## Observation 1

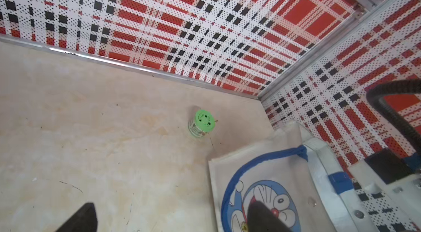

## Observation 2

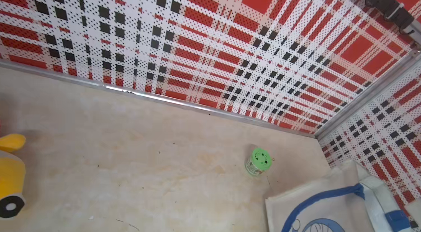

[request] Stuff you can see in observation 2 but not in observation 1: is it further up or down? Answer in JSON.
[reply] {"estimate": "up"}
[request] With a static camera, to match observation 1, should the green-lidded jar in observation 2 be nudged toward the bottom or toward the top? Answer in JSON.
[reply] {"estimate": "toward the top"}
